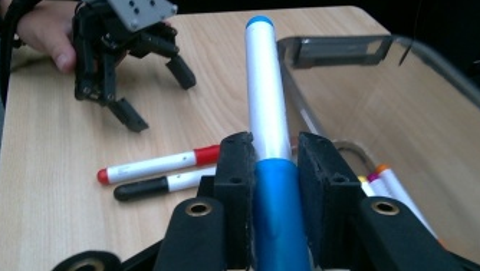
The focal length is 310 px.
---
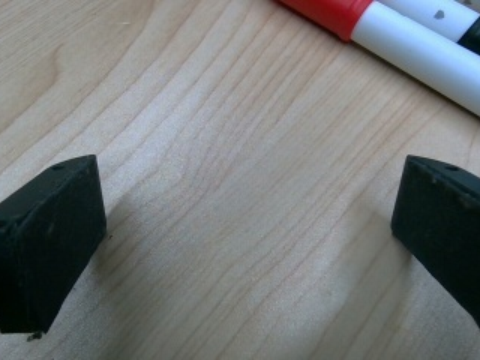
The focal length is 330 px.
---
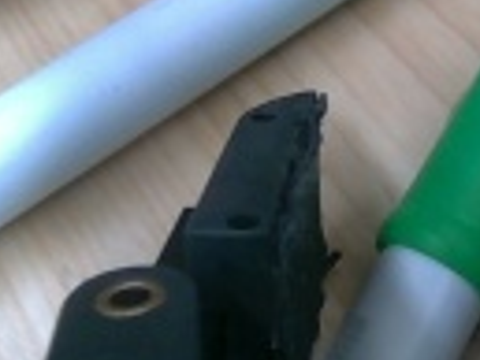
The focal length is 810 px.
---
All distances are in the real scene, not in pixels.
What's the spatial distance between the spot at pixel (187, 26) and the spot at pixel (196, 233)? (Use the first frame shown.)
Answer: 48 centimeters
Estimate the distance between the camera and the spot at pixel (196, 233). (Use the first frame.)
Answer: 6 centimeters
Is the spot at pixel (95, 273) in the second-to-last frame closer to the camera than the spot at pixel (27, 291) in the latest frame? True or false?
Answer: true
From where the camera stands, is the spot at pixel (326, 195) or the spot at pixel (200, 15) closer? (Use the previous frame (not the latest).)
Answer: the spot at pixel (326, 195)
